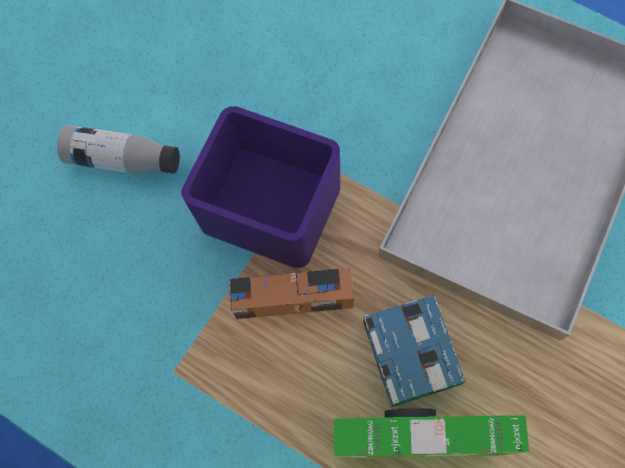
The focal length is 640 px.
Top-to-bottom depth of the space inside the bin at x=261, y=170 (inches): 3.2
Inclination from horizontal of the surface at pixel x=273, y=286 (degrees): 0
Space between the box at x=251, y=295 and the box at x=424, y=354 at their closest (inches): 0.7
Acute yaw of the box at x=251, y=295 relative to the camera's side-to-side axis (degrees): 5
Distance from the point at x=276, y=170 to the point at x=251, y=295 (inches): 6.4
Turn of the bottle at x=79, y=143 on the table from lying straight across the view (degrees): 10
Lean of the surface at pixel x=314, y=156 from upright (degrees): 0
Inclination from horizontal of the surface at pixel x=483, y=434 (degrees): 0
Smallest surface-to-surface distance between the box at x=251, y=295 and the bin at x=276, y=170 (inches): 0.7
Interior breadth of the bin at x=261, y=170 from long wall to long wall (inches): 4.1
